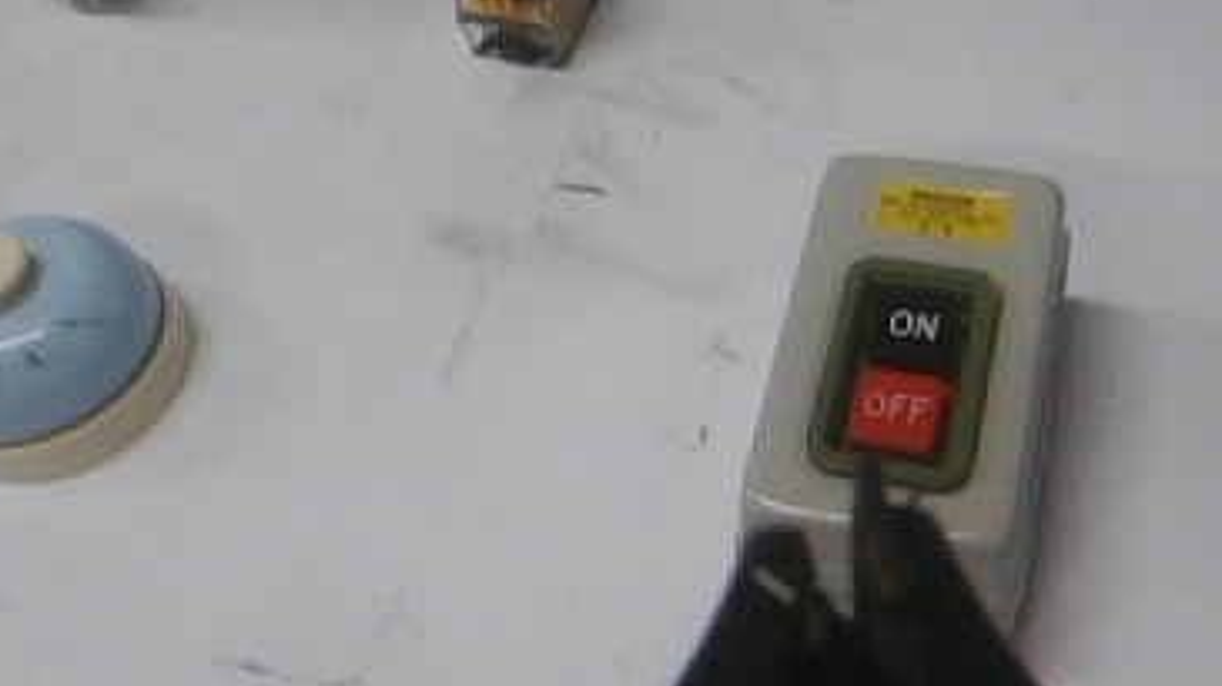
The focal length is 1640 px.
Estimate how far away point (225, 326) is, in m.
0.414
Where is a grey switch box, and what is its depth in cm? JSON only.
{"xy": [895, 389], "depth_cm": 32.8}
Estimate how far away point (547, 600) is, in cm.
36.1
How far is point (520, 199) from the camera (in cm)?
43.6
